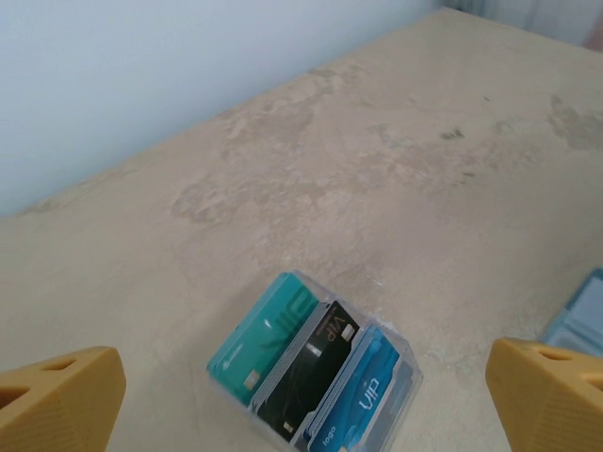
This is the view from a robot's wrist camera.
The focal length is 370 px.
[request] Side of the holder at (581, 314) with respect to the end effector: left or right?
[reply] right
[request] How far in front of the end effector tip, along its axis, is the holder at (581, 314), in cm?
[reply] 16.8 centimeters
